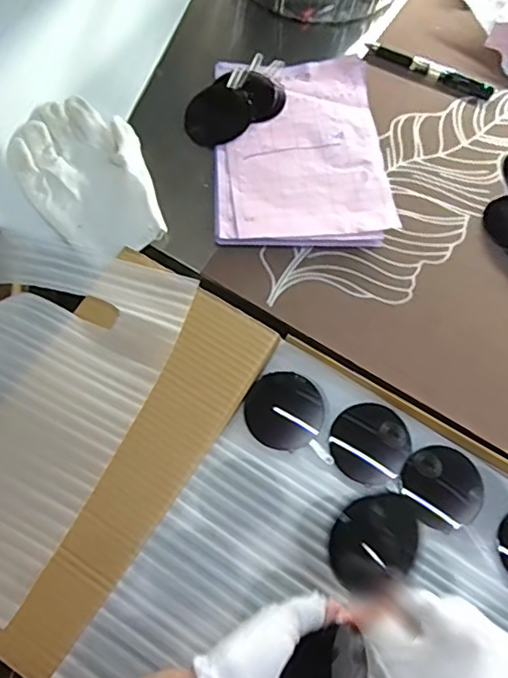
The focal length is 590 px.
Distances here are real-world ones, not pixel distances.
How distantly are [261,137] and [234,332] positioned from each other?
0.21m

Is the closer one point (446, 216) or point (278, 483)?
point (278, 483)

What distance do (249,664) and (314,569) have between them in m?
0.12

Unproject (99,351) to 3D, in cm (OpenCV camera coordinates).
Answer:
(-12.6, 1.0, 46.7)

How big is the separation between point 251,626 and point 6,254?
36.5 centimetres

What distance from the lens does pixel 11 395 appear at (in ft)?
1.47

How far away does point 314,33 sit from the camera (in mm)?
799

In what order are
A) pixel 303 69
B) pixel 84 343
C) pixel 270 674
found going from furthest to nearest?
pixel 303 69
pixel 84 343
pixel 270 674

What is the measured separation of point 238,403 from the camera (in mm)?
475

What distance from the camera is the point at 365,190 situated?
1.810 feet

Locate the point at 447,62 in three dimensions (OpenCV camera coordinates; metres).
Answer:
(0.198, -0.286, 0.639)

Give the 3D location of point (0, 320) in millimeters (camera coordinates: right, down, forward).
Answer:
(-207, -15, 462)

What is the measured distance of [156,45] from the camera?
0.61m

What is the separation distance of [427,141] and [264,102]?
0.16m

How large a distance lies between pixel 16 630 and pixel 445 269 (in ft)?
1.49

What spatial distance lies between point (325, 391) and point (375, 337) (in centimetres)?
6.7

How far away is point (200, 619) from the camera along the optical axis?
0.42 metres

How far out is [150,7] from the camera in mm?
615

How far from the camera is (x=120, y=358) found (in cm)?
46.6

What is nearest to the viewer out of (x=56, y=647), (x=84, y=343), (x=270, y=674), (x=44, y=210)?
(x=270, y=674)

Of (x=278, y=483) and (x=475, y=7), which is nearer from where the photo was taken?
(x=278, y=483)

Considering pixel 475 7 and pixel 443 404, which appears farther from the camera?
pixel 475 7

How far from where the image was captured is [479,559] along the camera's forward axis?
0.46 meters
